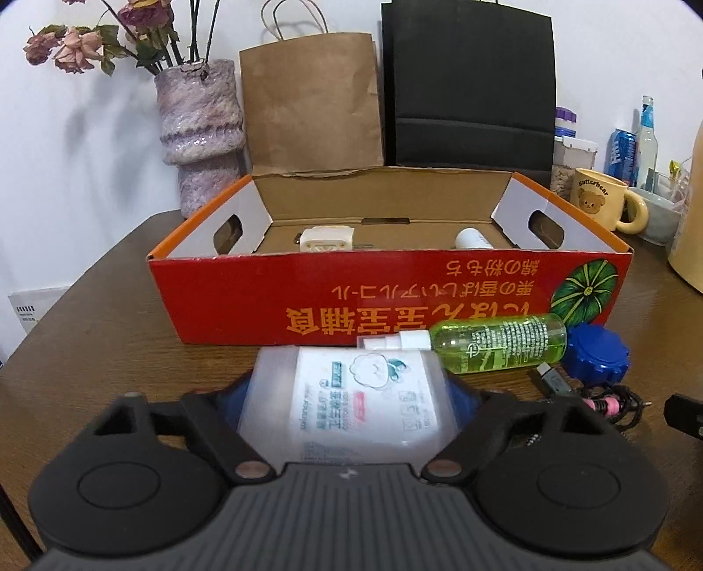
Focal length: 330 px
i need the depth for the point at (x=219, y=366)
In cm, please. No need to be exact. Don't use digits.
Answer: twenty centimetres
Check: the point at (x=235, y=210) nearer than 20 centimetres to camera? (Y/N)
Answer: N
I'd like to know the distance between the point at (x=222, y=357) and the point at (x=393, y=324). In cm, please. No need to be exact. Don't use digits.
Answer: twelve centimetres
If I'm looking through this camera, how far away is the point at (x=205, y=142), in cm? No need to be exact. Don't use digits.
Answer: thirty-nine centimetres
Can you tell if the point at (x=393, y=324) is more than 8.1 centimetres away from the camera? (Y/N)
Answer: Y
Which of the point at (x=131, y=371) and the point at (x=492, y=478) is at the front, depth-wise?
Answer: the point at (x=492, y=478)
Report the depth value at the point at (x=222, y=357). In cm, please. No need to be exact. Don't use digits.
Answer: twenty-one centimetres
